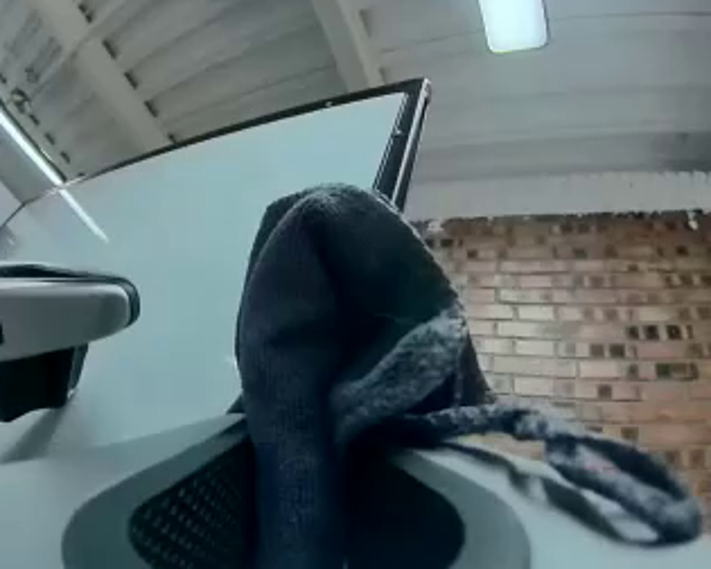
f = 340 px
the surface at (317,150) observed depth: 0.26m
camera depth of the surface at (48,84): 1.66m
depth offset the surface at (59,174) relative to the surface at (429,114): 0.52m
Distance (the surface at (1,109), the surface at (296,10)): 2.23m
